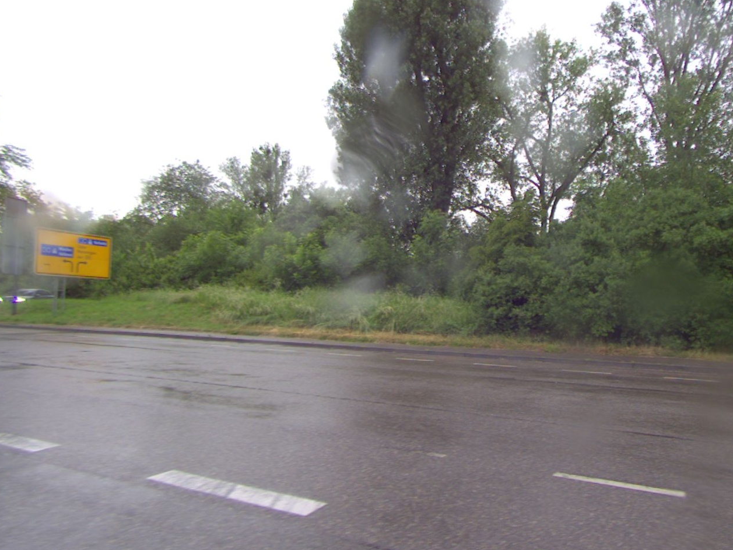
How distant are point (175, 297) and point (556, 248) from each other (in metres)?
16.6

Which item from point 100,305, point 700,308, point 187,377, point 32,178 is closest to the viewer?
point 187,377

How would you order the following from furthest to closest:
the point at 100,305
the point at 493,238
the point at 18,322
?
1. the point at 100,305
2. the point at 18,322
3. the point at 493,238

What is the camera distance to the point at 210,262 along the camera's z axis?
1284 inches

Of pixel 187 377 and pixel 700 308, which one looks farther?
pixel 700 308

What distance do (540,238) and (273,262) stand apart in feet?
46.1

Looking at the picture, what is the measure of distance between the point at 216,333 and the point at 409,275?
12.8m

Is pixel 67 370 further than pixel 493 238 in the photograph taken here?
No

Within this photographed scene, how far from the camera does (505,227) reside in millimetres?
18740

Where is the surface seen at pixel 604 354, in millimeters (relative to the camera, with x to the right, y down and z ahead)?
(5584, 1791, 12923)

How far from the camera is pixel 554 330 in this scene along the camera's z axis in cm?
1550

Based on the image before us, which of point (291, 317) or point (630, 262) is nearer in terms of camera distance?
point (630, 262)

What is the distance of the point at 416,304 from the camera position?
60.3ft

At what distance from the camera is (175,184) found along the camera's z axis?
57.1 metres

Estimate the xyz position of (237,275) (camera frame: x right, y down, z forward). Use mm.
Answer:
(-6738, 10, 31403)

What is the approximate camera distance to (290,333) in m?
18.7

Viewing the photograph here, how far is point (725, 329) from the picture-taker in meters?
13.2

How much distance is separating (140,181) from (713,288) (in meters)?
54.0

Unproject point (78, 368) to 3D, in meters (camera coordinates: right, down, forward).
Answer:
(-4.95, 1.56, 10.50)

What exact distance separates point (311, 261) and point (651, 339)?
15769 mm

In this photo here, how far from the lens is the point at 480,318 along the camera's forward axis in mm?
16674

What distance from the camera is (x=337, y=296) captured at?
2099cm

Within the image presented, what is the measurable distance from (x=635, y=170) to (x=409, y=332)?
30.4ft
